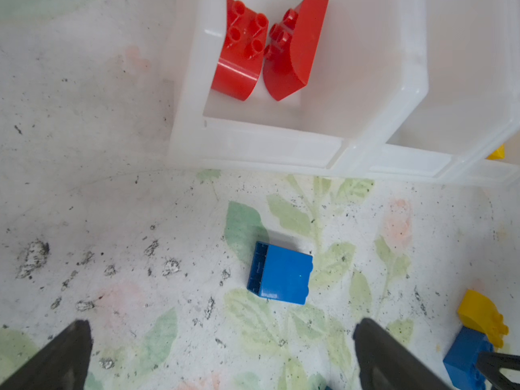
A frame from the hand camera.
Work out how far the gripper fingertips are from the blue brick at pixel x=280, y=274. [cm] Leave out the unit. 8.5
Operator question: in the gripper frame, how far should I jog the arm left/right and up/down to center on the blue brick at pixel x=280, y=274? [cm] right by 3.5, down by 3.8
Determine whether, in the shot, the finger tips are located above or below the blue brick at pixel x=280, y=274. below
